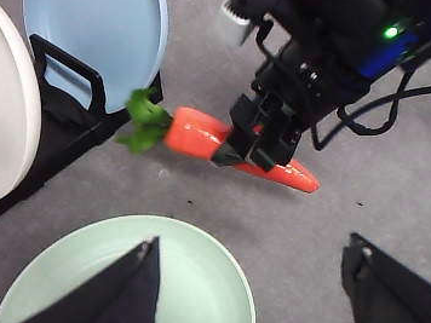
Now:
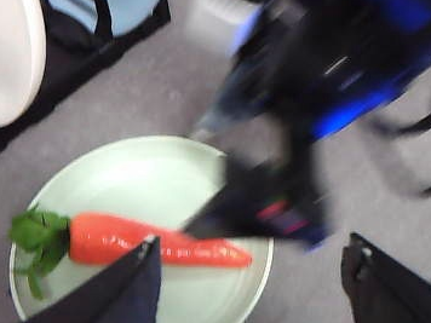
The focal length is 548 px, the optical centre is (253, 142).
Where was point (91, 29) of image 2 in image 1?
[85, 107]
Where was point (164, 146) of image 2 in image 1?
[149, 225]
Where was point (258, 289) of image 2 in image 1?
out of view
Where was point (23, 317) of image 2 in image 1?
out of view
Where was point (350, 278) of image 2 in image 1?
on the gripper
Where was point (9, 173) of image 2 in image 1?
out of view
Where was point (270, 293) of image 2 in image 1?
out of view
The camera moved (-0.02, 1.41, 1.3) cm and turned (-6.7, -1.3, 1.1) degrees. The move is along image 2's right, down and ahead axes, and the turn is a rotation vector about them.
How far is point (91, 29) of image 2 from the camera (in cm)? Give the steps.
Match in image 1: (85, 107)
Lens distortion: small
Corrected for the turn = (85, 107) rotated by (6.7, 1.3, -1.1) degrees = (95, 45)
Disparity in y = 45 - 29 = 16 px
Pixels from centre = 45 - 142 = -97 px
Depth = (focal length * move down - pixels from centre * move ahead) / disparity = (548 * 1.41 - (-97) * 1.3) / 16 = (772.68 - (-126.1)) / 16 = 898.78 / 16 = 56.2 cm
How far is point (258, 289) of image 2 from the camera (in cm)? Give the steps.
Match in image 1: out of view, so can't triangulate
Depth: about 41.2 cm
